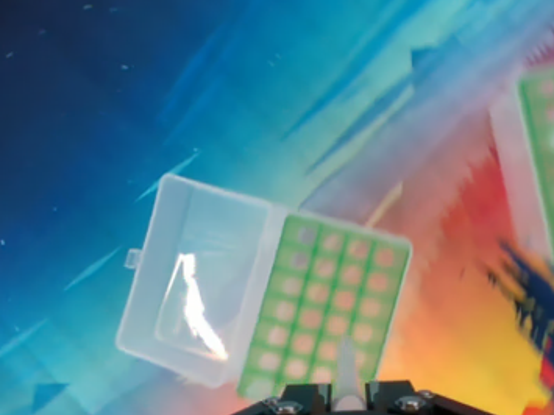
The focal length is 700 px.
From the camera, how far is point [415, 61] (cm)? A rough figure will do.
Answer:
About 58cm from the camera.
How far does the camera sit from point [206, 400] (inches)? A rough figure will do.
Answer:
It's about 24in away.
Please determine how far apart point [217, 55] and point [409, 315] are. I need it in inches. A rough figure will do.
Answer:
I'd say 11in.
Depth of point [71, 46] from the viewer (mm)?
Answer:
The depth is 614mm.
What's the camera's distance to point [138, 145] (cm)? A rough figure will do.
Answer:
About 61cm from the camera.
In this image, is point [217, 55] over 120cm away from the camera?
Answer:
No
